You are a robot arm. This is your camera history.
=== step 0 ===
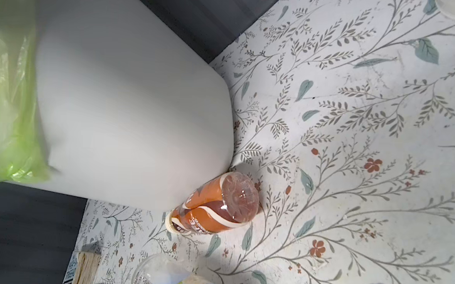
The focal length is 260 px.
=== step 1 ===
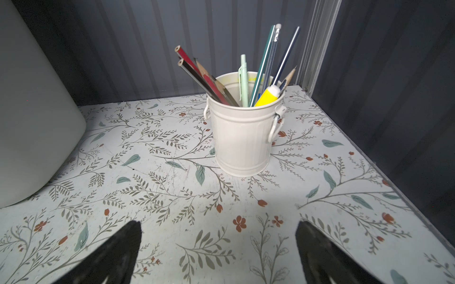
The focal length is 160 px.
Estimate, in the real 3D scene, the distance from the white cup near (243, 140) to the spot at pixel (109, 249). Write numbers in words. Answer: Fifteen centimetres
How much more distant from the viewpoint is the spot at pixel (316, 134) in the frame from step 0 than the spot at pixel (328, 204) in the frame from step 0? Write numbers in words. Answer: Four centimetres
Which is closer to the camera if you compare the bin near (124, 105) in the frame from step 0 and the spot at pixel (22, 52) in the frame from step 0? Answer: The spot at pixel (22, 52) in the frame from step 0
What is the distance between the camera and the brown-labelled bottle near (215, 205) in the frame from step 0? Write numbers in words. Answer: Twenty-eight centimetres
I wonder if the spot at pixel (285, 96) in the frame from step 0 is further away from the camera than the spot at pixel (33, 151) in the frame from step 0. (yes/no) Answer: Yes
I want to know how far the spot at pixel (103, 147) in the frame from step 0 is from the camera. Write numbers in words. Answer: Twenty-seven centimetres
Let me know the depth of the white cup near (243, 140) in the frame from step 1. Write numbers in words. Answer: Twenty centimetres
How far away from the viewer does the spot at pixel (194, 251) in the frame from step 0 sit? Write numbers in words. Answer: Thirty-seven centimetres
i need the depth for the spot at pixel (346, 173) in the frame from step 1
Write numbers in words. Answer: Twenty-three centimetres
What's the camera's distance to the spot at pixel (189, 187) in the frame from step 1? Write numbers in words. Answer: Twenty-four centimetres
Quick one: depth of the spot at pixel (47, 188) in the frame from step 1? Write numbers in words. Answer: Twenty-five centimetres
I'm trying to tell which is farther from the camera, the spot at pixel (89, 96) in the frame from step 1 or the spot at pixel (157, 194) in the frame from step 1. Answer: The spot at pixel (89, 96) in the frame from step 1
